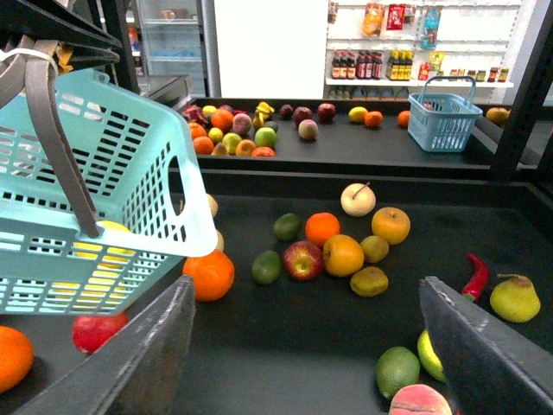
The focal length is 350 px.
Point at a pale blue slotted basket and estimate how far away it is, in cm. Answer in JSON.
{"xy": [125, 137], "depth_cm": 52.7}
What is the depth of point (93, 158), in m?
0.529
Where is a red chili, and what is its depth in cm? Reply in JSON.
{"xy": [475, 285], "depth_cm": 67.3}
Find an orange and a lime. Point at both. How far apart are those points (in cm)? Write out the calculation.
Orange: at (15, 347), depth ≈ 49.1 cm
Lime: at (398, 367), depth ≈ 49.4 cm
Gap across the image ≈ 55.3 cm
Depth gap = 49.4 - 49.1 = 0.3 cm
Straight-line distance = √(gap across the image² + depth gap²) = √(55.3² + 0.3²) = 55.3 cm
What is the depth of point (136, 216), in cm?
54.5
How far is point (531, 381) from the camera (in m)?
0.062
